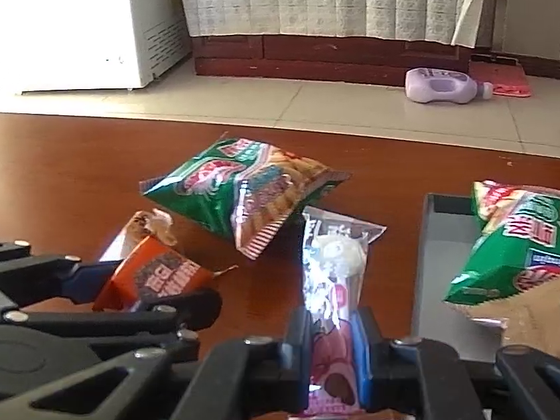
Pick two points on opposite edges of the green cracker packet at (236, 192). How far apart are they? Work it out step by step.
Physical span ≈ 8.1 cm
Endpoints: (213, 232), (266, 143)
Span in pixels = sqrt((266 - 213)^2 + (232 - 143)^2) = 104 px
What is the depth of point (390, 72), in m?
1.943
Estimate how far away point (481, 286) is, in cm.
27.2
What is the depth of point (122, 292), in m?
0.209
